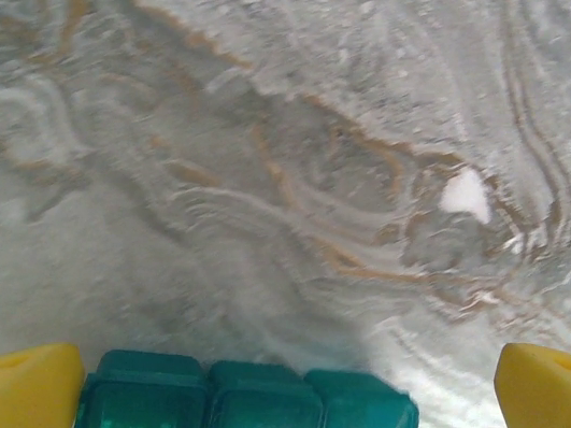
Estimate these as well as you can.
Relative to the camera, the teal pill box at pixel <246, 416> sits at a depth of 0.096 m.
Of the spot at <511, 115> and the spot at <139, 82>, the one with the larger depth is the spot at <511, 115>.
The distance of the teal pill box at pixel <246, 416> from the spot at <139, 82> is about 0.090 m.
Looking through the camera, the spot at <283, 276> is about 0.128 m away.
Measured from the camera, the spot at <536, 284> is 0.157 m away.
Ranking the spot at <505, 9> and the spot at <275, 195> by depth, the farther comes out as the spot at <505, 9>.
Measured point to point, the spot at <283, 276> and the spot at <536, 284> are 0.099 m apart.
